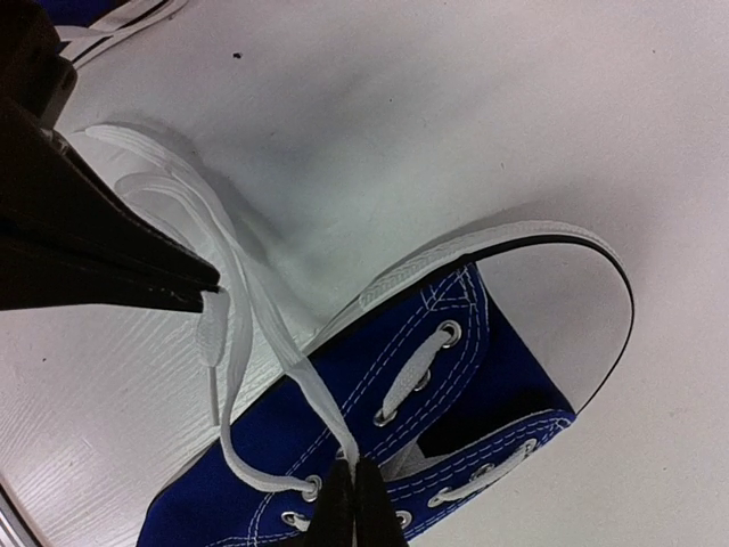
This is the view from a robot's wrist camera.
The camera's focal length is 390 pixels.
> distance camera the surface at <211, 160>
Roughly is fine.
17 cm
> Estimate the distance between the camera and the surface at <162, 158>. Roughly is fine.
18 cm
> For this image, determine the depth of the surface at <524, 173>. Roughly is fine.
16 cm
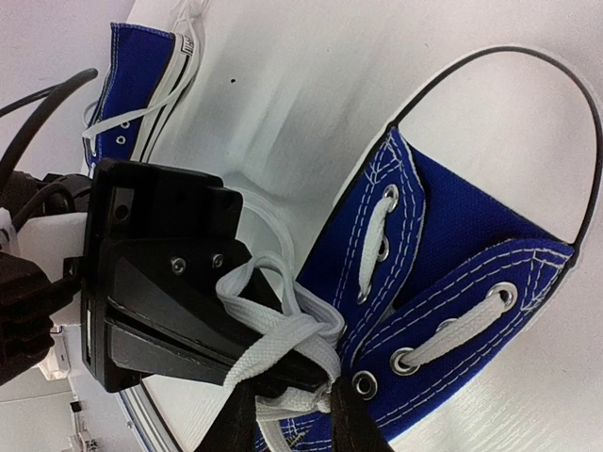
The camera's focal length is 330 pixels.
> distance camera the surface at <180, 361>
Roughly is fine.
10 cm
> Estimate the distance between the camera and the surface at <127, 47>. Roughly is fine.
21 cm
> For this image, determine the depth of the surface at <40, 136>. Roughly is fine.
45 cm
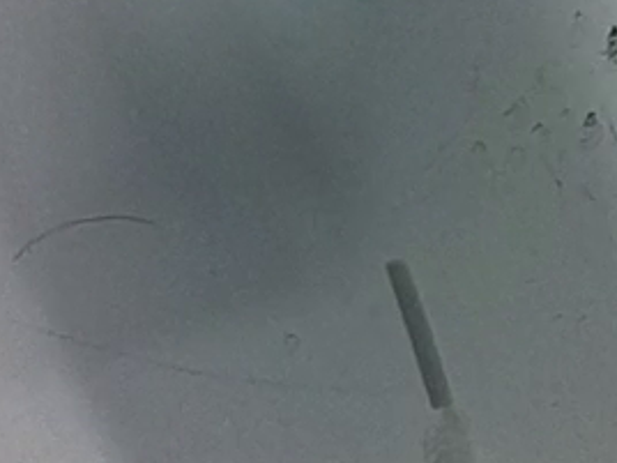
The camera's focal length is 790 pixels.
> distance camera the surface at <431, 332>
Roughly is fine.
13 cm
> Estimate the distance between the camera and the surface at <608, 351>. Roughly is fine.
12 cm
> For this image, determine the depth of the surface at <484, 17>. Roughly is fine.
12 cm
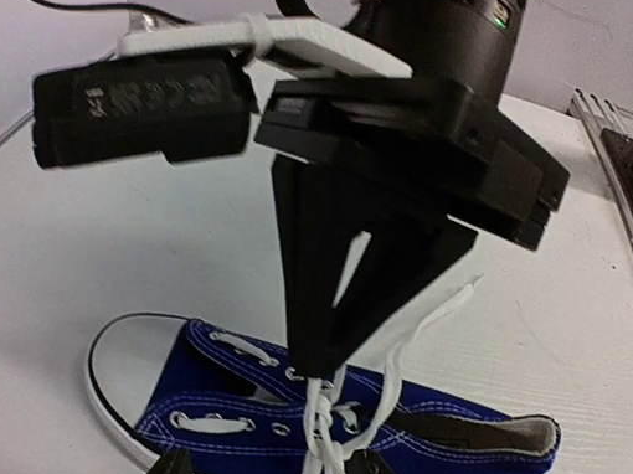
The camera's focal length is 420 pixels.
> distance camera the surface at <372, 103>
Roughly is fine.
11 cm
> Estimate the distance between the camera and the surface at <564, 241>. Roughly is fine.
35 cm
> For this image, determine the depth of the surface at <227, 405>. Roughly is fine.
19 cm
